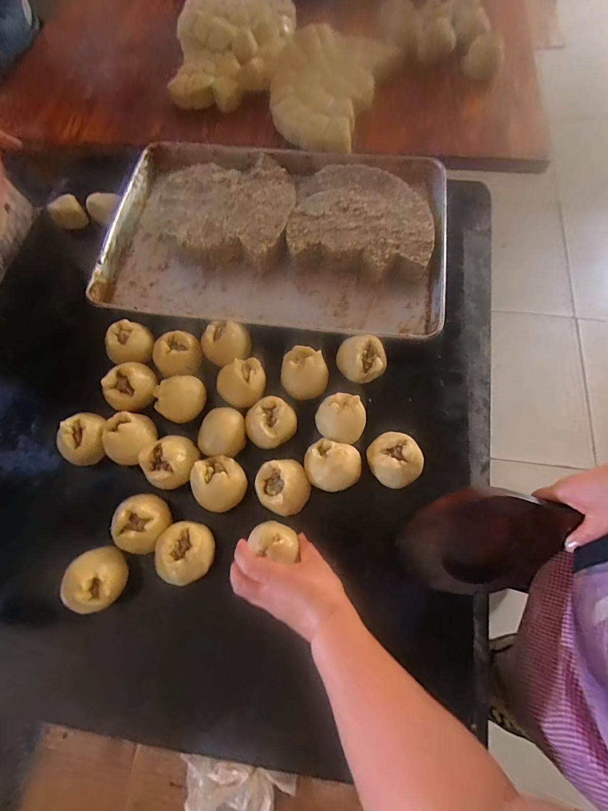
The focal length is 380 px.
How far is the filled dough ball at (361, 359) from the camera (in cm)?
59.2
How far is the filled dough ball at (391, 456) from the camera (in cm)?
53.5
